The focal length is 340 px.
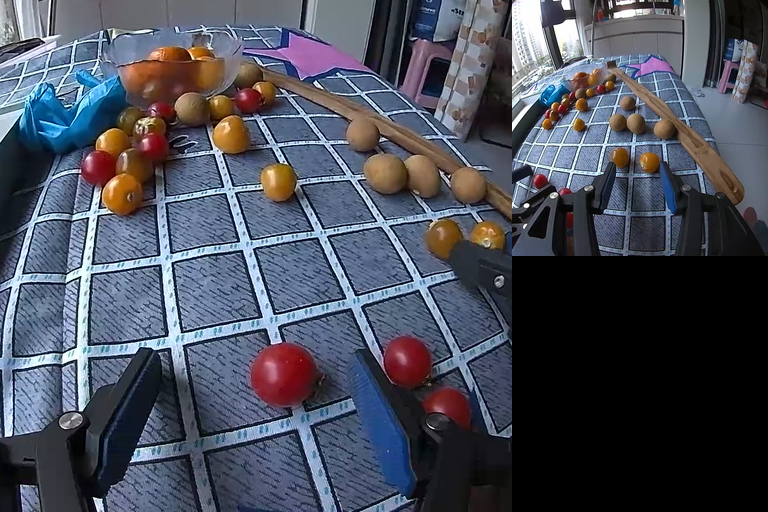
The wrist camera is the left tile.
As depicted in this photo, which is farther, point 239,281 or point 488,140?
point 488,140

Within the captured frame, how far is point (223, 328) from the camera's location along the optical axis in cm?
13.5

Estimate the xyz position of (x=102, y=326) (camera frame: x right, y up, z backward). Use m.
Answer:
(-0.064, -0.029, -0.131)

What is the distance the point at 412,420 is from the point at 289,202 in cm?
13.7

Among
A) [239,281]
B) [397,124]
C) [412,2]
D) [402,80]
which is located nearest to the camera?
[239,281]

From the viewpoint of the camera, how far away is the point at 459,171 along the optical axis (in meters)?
0.19

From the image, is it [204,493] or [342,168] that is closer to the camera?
[204,493]

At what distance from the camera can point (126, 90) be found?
0.22 meters

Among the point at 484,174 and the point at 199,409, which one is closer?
the point at 199,409

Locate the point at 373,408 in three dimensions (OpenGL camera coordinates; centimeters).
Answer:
(3.4, -4.4, -8.6)

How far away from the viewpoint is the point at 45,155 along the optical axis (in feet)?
0.70

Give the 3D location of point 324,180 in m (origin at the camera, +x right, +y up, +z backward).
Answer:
(0.042, 0.046, -0.202)

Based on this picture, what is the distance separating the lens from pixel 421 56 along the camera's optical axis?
1.23 m

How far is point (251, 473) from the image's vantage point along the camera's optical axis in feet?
0.32

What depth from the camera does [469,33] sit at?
101.4cm

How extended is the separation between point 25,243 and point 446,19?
1724 millimetres

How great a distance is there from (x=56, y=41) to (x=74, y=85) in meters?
0.74

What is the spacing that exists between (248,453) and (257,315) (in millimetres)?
57

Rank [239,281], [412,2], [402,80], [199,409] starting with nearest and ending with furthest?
[199,409] → [239,281] → [412,2] → [402,80]

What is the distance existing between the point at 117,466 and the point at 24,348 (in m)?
0.08

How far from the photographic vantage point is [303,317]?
0.14m

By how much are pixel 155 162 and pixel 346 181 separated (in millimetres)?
119

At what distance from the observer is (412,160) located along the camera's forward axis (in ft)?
0.63
